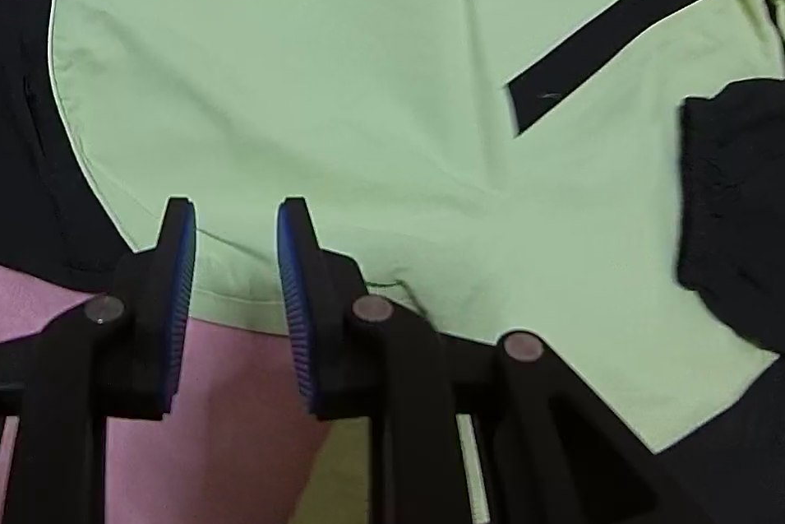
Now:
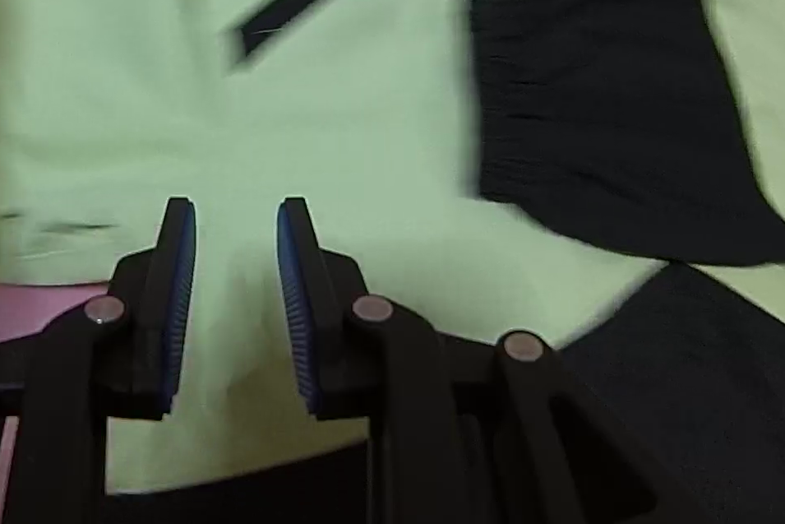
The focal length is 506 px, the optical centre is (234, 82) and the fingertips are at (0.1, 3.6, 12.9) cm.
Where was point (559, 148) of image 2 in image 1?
[733, 249]
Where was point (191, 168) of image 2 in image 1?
[470, 229]
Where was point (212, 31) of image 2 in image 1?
[494, 85]
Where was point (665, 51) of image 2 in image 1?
out of view
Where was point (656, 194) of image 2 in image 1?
out of view
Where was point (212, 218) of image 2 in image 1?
[491, 281]
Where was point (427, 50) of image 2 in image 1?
[657, 142]
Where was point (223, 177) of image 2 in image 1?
[501, 242]
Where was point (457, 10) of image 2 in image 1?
[676, 106]
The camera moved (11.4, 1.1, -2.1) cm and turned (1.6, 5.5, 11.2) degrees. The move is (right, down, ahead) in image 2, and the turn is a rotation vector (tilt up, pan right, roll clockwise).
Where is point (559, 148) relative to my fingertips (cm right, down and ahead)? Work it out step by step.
In image 1: (733, 249)
Lens distortion: too large to triangulate
Estimated depth ≈ 19.9 cm
Right of the camera ≈ 15.2 cm
Down from the camera ≈ 3.1 cm
From the fingertips = (right, down, depth) − fingertips = (15.2, 3.1, 19.9) − (0.1, 3.6, 12.9) = (15.1, -0.5, 7.0) cm
Would closing now pinch that exact spot? no
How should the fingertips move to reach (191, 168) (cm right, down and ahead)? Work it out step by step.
In image 1: (470, 229)
Lens distortion: too large to triangulate
Estimated depth ≈ 22.6 cm
Right of the camera = (x − centre x) × depth ÷ focal length = (191 − 234) × 22.6 ÷ 506 = -1.9 cm
Down from the camera = (y − centre y) × depth ÷ focal length = (168 − 82) × 22.6 ÷ 506 = 3.8 cm
From the fingertips = (right, down, depth) − fingertips = (-1.9, 3.8, 22.6) − (0.1, 3.6, 12.9) = (-2.0, 0.2, 9.7) cm
Would closing now pinch that exact spot? no
